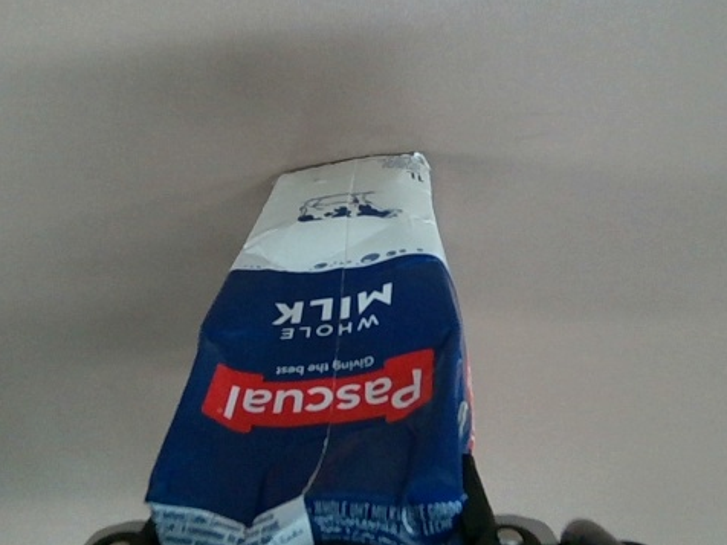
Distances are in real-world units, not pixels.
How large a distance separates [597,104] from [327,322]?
187 millimetres

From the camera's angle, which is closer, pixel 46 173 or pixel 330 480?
pixel 330 480

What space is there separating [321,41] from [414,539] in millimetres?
215

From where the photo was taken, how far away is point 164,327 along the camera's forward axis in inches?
12.85

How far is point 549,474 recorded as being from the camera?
37.4 centimetres

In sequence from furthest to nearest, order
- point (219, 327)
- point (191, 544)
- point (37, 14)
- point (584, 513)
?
point (584, 513) → point (37, 14) → point (219, 327) → point (191, 544)

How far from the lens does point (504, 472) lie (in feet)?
1.226

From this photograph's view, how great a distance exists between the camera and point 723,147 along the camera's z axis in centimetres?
28.2

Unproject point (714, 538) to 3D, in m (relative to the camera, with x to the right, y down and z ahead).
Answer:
(0.240, 0.182, 0.401)

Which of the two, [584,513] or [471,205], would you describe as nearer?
[471,205]

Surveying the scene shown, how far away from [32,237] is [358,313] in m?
0.219

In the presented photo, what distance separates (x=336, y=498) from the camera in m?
0.113

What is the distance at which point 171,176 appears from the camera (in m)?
0.288

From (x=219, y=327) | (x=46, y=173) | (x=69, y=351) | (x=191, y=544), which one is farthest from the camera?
(x=69, y=351)

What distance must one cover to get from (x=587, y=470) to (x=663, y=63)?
24.7cm

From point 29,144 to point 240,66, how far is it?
0.110 m

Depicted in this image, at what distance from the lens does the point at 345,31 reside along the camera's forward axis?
25.9 centimetres

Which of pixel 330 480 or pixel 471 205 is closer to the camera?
pixel 330 480

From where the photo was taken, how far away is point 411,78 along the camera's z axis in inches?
10.54

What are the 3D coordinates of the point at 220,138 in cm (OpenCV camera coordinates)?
(-6.8, -6.4, 28.0)

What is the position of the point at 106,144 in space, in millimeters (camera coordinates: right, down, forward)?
(-123, -61, 281)

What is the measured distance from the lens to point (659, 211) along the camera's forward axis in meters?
0.296

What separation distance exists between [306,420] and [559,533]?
0.334 meters
